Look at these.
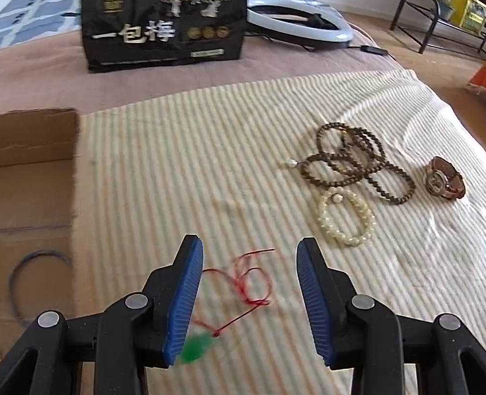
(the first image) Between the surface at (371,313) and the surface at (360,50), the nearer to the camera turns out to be the surface at (371,313).
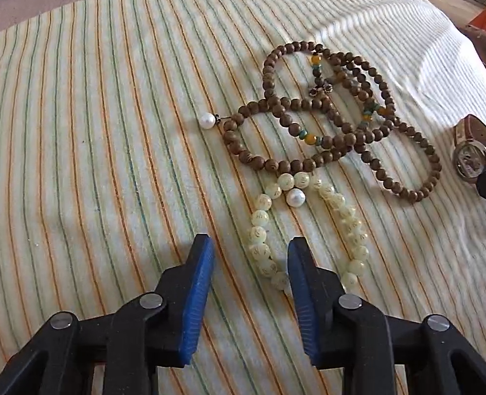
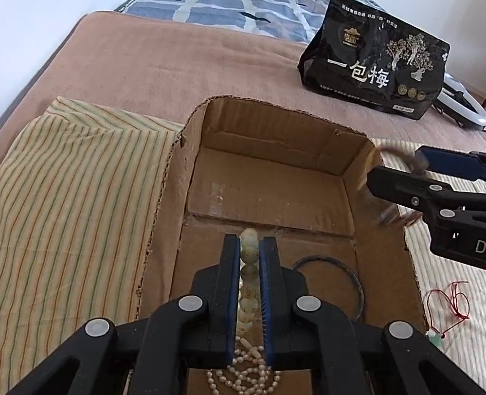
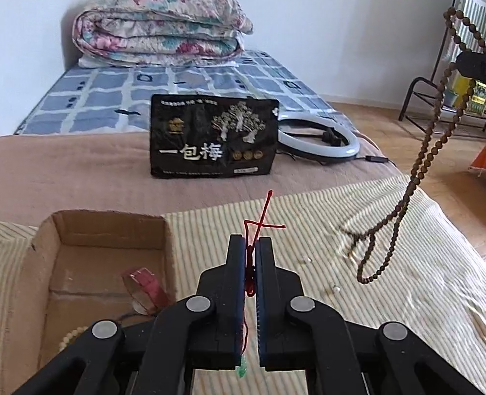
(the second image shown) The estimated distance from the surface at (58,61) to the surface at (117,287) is 14.0 centimeters.
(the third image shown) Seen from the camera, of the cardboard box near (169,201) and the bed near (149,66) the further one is the bed.
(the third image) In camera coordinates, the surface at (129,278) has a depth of 20.2 centimeters.
